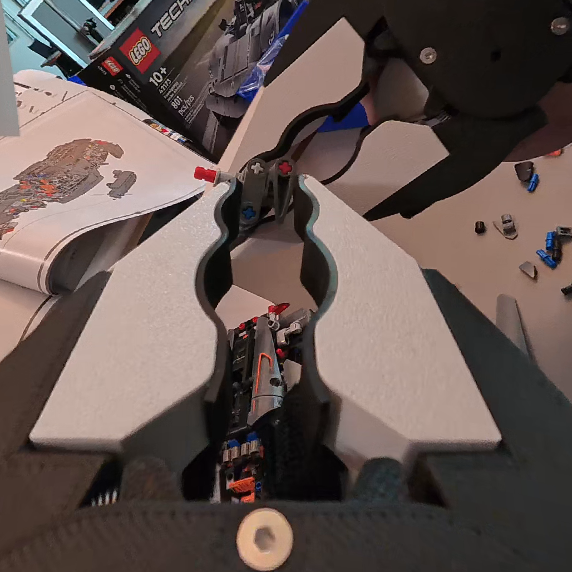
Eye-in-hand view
Which is the more distant of the point at x=149, y=70 and the point at x=483, y=326?
Answer:
point at x=149, y=70
Determine whether the dark printed Lego set box at x=197, y=42 is positioned at a distance of less than 1000 mm from the camera.
Answer:
Yes.
The point at x=262, y=466 — depth? Give it in mm. Digits only.
Answer:
341
Can you tell how far the point at x=336, y=277 is from the camera? Give it in mm. Digits only.
Answer:
94
When you look at this photo, can you tell me which of the two, the point at x=133, y=57 or the point at x=504, y=23, is positioned farther away from the camera that took it?
Answer:
point at x=133, y=57
How far back from the lens is the point at x=334, y=449? Give it in mm. Digits only.
Answer:
79
